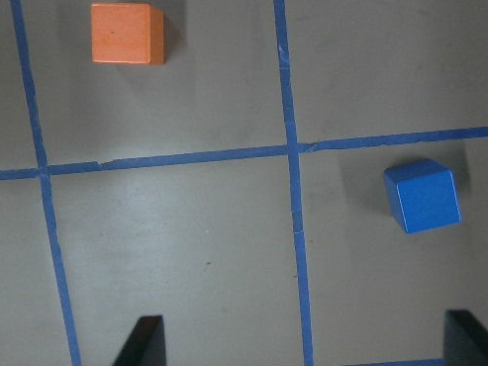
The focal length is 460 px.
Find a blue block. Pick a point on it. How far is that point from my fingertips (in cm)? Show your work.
Where the fingertips would meet: at (301, 322), depth ≈ 16.0 cm
Blue block: at (420, 187), depth ≈ 39.4 cm
Forward = object depth − fingertip depth = 39.4 − 16.0 = 23.4 cm
Right of the fingertips ≈ 11.9 cm
Down from the fingertips ≈ -3.2 cm
Straight-line distance = √(forward² + right² + down²) = √(23.4² + 11.9² + (-3.2)²) = 26.4 cm
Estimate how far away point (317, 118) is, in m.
0.435
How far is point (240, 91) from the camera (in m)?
0.432
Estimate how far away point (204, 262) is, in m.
0.463
